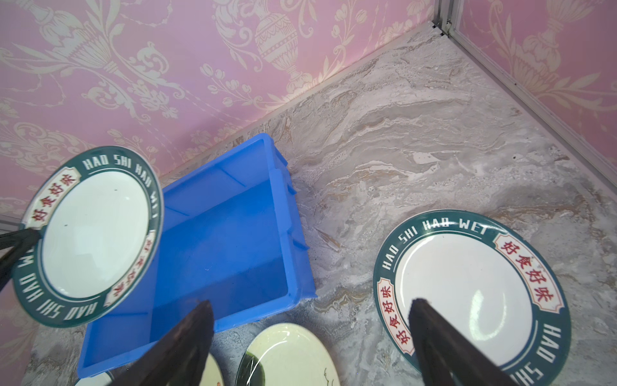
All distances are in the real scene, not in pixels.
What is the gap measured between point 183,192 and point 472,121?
49.5 centimetres

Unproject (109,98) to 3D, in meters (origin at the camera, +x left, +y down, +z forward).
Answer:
(0.393, -0.165, 0.423)

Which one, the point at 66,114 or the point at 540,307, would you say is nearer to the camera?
the point at 540,307

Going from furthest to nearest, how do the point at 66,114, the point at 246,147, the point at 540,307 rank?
the point at 66,114, the point at 246,147, the point at 540,307

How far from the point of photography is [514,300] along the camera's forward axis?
23.5cm

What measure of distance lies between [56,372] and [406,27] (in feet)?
3.335

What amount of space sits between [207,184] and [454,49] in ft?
1.647

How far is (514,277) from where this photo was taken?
239 millimetres

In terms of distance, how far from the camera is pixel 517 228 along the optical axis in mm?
259

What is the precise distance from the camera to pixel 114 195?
251mm

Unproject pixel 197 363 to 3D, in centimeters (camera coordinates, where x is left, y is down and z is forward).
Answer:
(4.2, 6.1, 8.1)

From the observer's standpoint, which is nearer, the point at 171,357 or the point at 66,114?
the point at 171,357

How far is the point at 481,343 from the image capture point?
0.234 metres

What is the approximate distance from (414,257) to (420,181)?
0.105 m

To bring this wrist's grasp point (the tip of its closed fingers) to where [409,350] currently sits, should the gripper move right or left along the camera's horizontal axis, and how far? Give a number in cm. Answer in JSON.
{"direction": "right", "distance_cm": 11.2}

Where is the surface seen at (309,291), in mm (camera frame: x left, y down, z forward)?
(1, 129, 289)

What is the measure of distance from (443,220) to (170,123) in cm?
56.9

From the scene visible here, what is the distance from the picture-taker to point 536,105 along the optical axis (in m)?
0.331

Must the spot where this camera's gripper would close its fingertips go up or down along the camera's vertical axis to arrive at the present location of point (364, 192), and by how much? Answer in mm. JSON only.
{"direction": "up", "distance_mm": 44}

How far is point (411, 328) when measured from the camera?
95mm

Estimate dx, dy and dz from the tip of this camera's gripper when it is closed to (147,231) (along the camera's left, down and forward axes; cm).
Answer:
(17.0, -0.8, 13.3)

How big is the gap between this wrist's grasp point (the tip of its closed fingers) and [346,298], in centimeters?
23.3

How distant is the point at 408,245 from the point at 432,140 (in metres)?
0.161

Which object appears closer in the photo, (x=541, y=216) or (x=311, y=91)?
(x=541, y=216)

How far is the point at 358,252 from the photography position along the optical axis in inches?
12.57

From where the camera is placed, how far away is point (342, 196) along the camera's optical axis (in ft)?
1.190

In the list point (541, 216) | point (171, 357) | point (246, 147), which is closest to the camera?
point (171, 357)
